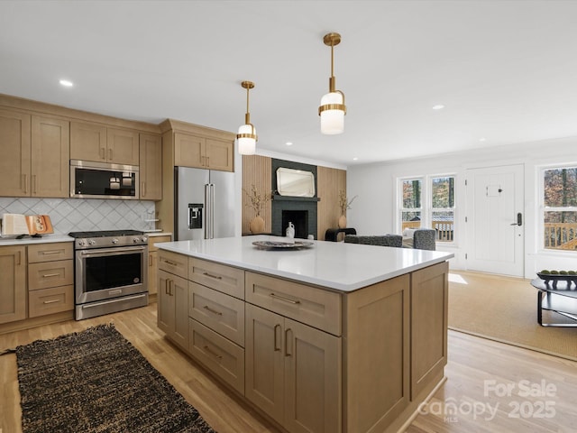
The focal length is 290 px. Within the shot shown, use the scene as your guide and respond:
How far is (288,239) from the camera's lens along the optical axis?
2.73 meters

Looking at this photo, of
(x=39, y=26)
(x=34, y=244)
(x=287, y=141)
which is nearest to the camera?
(x=39, y=26)

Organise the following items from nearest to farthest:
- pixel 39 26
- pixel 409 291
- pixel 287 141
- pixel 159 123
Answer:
pixel 409 291
pixel 39 26
pixel 159 123
pixel 287 141

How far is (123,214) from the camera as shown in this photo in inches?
158

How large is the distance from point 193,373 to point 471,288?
13.9 ft

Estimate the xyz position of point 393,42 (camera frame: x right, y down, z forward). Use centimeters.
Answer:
(74, -123, 207)

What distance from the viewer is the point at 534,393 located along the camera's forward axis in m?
1.89

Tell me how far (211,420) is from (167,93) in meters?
2.86

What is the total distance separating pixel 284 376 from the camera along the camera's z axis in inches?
55.8

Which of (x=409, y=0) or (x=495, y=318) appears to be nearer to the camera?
(x=409, y=0)

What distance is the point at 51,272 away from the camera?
306cm

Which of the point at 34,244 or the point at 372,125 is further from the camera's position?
the point at 372,125

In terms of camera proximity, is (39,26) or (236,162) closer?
(39,26)

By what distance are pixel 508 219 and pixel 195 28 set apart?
5.96 meters

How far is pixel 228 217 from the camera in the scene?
4.35 meters

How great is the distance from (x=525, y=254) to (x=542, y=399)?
428cm

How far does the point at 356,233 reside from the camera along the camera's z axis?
7.55 m

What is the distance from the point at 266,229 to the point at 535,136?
4.75 meters

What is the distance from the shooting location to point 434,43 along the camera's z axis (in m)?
2.08

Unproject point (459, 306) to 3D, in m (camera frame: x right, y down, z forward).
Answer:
(2.11, 1.11, 3.61)

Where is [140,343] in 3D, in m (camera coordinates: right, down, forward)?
(-1.32, 1.13, 2.60)

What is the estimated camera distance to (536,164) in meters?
5.07

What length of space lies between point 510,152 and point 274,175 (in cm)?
440
